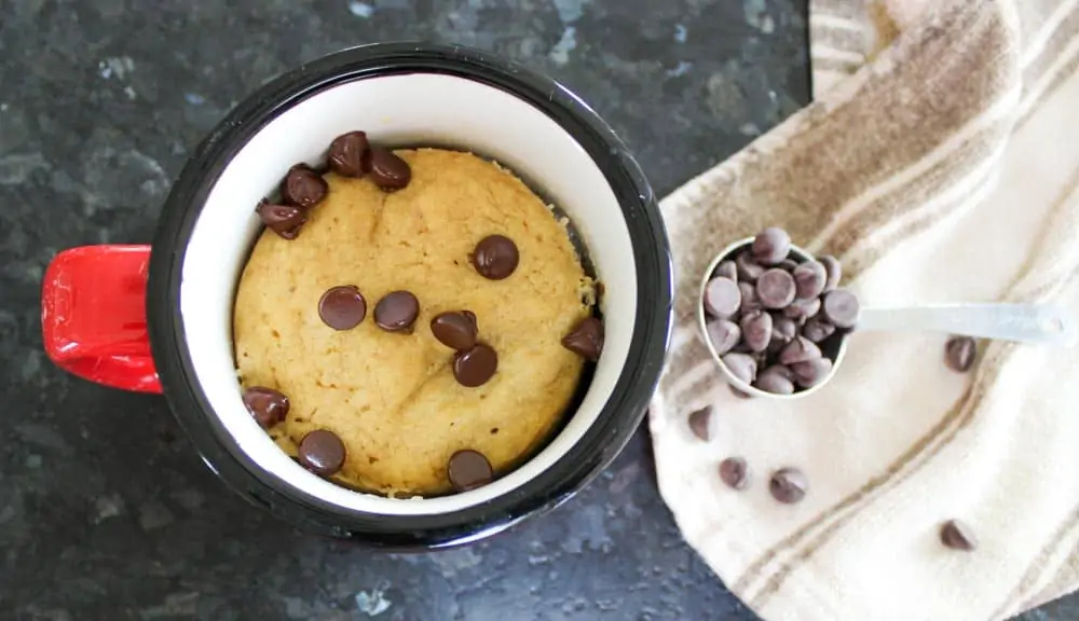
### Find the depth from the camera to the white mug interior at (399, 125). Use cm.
Looks like 36.7 centimetres.

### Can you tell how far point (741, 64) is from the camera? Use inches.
Close to 17.5 inches.

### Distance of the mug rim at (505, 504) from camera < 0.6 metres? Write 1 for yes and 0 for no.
1

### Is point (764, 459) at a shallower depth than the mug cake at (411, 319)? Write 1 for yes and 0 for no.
0

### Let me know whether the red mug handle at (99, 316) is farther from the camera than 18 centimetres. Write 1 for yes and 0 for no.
1

